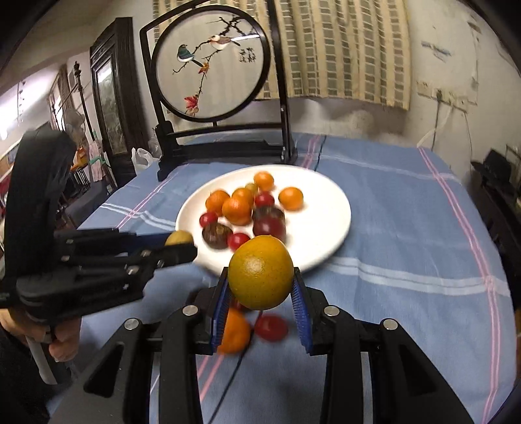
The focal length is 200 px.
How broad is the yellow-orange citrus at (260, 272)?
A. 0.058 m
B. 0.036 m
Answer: B
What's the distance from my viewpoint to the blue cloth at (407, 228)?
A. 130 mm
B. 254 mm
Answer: B
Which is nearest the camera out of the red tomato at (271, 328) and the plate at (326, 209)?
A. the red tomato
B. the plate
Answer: A
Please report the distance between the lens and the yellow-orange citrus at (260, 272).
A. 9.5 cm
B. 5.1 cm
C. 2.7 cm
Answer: A
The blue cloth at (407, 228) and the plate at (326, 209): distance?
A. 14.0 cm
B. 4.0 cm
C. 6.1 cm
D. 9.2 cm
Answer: A
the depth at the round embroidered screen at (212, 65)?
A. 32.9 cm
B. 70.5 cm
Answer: A
